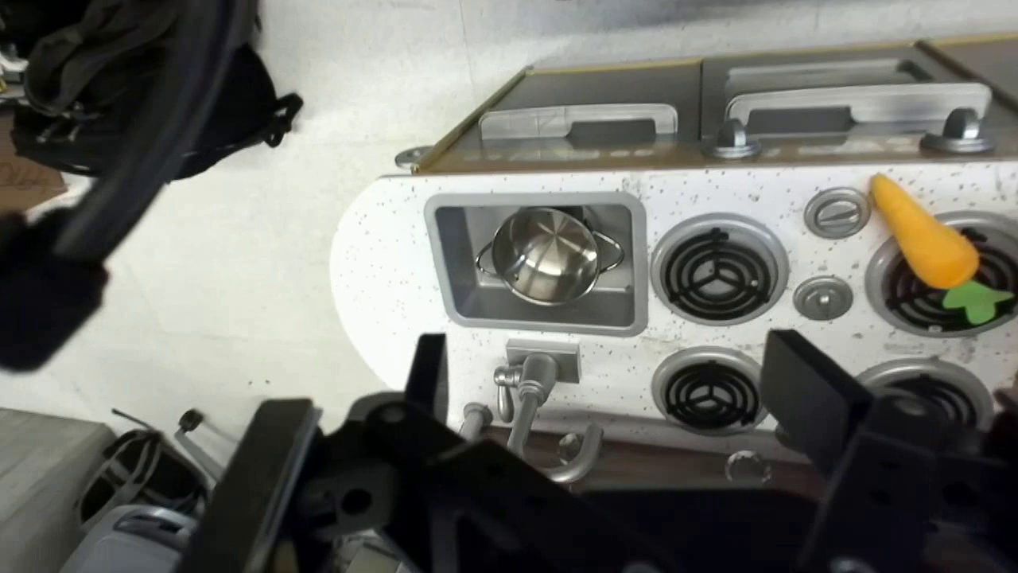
Compute the position of the carrot plush toy relative to the camera in cm. Axis convention: x right, y down, z forward. -> (36.7, -2.6, 49.2)
With axes x right, y down, z forward, give the vector in cm that goes from the camera to the black coil burner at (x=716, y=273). -> (21.9, -1.4, 61.1)
